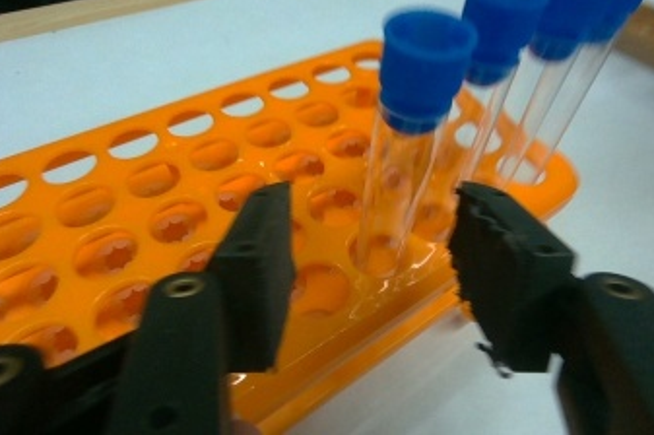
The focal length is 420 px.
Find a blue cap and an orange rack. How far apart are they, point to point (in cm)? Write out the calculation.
Blue cap: pixel (427, 37), depth ≈ 6.9 cm
Orange rack: pixel (65, 224), depth ≈ 13.3 cm
Difference across the image ≈ 10.7 cm
Depth difference = 13.3 - 6.9 = 6.4 cm
Total distance = √(difference across the image² + depth difference²) = √(10.7² + 6.4²) = 12.5 cm
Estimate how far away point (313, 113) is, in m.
0.175
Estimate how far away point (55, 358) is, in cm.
10.9
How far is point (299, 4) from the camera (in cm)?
34.5
